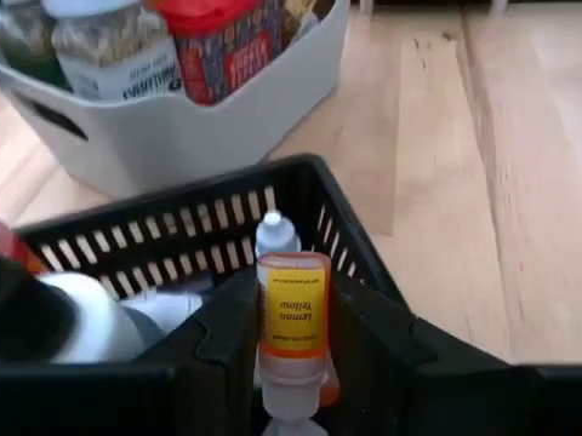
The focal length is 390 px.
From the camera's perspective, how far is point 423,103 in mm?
267

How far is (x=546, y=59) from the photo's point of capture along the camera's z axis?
292 mm

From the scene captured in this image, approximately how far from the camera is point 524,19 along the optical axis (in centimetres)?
33.1

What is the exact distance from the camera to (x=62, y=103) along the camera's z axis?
0.153 metres

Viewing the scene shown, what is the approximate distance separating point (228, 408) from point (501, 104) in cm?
26.4

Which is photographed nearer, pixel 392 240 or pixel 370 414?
pixel 370 414

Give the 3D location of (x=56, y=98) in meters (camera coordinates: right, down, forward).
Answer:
(-0.097, -0.050, 0.154)

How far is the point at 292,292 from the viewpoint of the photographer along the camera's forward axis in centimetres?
9.2

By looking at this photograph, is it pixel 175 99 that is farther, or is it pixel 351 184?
pixel 351 184

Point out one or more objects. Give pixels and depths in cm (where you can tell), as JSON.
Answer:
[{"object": "yellow-orange label", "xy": [292, 317], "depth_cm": 9.3}, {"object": "black mesh basket", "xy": [228, 218]}]

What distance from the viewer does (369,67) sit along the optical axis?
0.300 meters

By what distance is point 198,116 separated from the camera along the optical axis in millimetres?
165

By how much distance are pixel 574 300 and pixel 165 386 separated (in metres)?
0.188

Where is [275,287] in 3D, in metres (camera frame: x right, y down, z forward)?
(-0.004, 0.016, 0.092)

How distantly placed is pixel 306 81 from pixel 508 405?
0.732ft

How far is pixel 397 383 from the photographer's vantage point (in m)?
0.064

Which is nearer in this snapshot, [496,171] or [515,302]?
[515,302]
